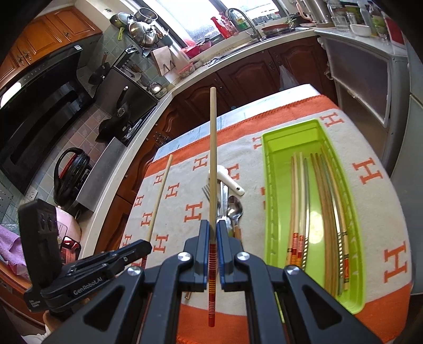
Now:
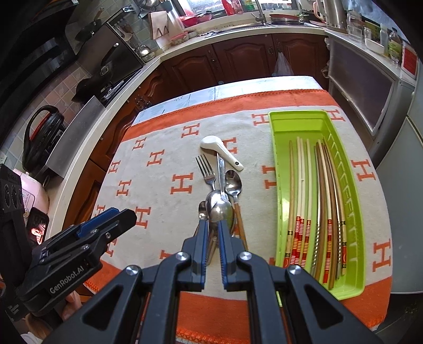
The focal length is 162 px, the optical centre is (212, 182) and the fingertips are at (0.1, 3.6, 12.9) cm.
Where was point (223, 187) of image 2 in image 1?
[225, 212]
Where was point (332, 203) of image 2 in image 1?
[330, 214]
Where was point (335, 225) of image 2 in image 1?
[335, 237]
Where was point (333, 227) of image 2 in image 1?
[332, 240]
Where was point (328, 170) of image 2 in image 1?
[326, 180]
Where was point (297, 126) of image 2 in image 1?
[295, 140]
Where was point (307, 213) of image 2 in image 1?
[305, 228]
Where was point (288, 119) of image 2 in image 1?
[284, 136]
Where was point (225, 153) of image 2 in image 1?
[228, 180]
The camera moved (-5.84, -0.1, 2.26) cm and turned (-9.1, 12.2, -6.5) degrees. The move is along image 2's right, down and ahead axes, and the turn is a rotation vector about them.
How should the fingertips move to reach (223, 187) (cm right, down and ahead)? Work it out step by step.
Match in image 1: (225, 212)
Lens distortion: small
Without the rotation = (225, 212) rotated by (9.1, -12.2, 6.5) degrees = (188, 185)
Parallax in x = 188 - 223 = -35 px
Pixels from centre = 188 - 212 = -24 px
Depth = (focal length · move right - pixels from centre · move ahead) / parallax = (162 · (-5.84) - (-24) · 2.26) / (-35) = (-946.08 - (-54.24)) / (-35) = -891.84 / (-35) = 25.5 cm
Right of the camera = (x - centre x) · depth / focal length = (223 - 212) · 25.5 / 162 = 1.7 cm
Down from the camera = (y - centre y) · depth / focal length = (187 - 182) · 25.5 / 162 = 0.8 cm
From the fingertips = (right, down, depth) - fingertips = (1.7, 0.8, 25.5) - (0.1, 3.6, 12.9) = (1.6, -2.8, 12.6) cm
Would the fingertips close on that exact spot? no
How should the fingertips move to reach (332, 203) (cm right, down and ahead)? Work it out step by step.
Match in image 1: (330, 214)
Lens distortion: too large to triangulate
Depth ≈ 19.0 cm
Right of the camera ≈ 17.8 cm
Down from the camera ≈ 3.1 cm
From the fingertips = (right, down, depth) - fingertips = (17.8, 3.1, 19.0) - (0.1, 3.6, 12.9) = (17.7, -0.5, 6.1) cm
Would the fingertips close on that exact spot? no
